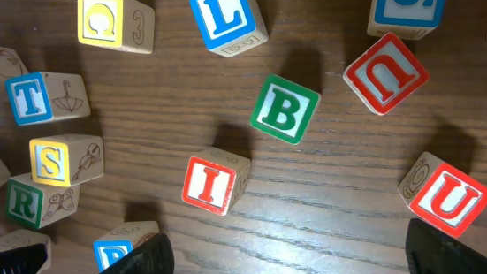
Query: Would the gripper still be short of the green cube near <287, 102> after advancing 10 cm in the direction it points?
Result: nope
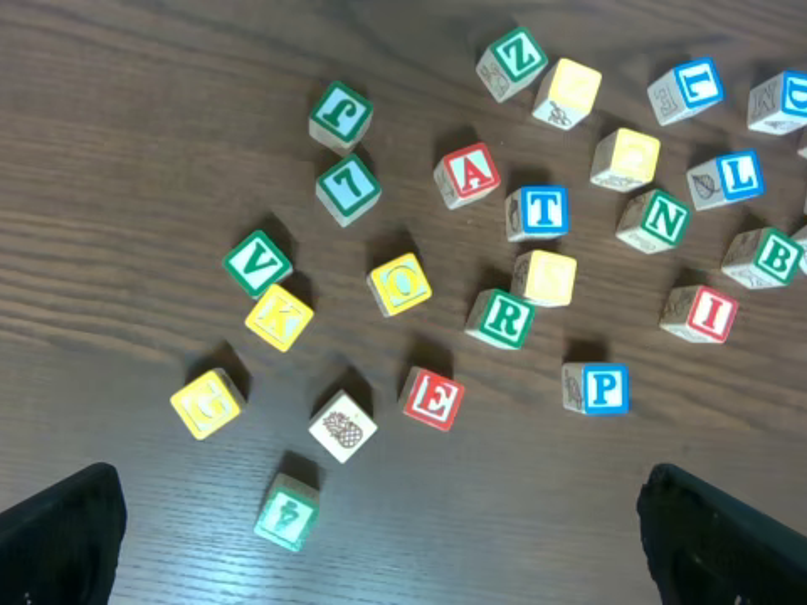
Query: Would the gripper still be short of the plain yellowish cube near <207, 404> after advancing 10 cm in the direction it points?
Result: yep
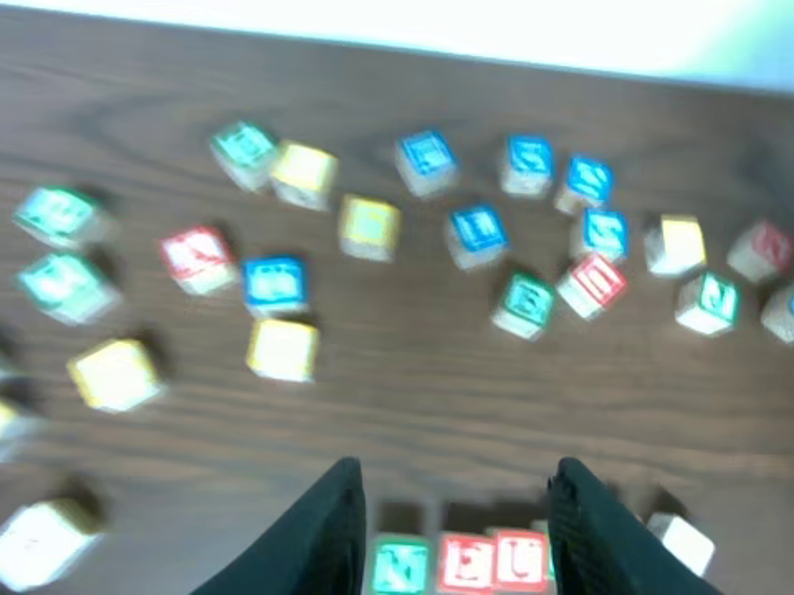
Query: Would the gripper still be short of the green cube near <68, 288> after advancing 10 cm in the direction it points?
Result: yep
